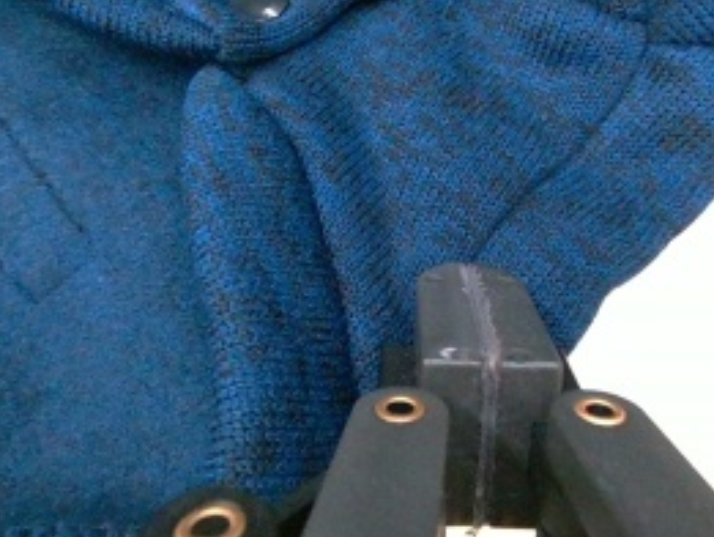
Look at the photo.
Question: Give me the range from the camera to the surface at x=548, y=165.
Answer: I'd estimate 12.0 centimeters.

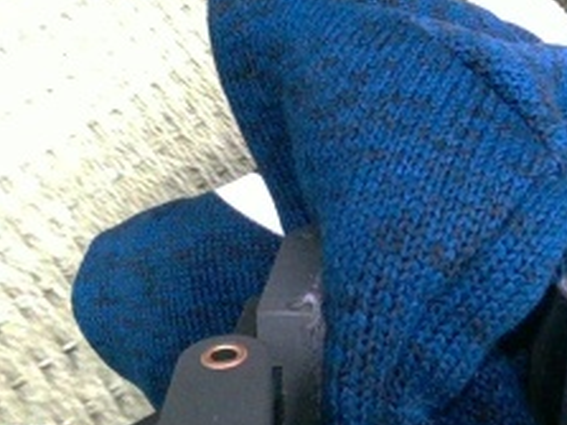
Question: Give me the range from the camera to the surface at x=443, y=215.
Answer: I'd estimate 7.6 centimeters.

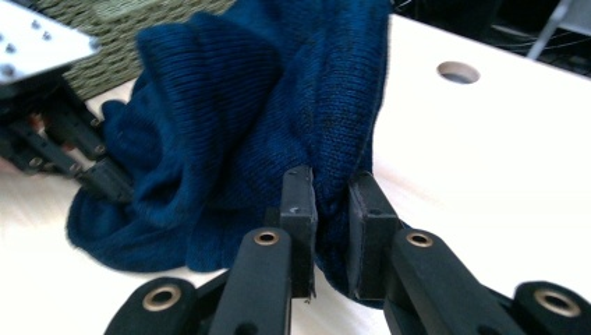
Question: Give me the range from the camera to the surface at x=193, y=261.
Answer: I'd estimate 19.4 centimeters.

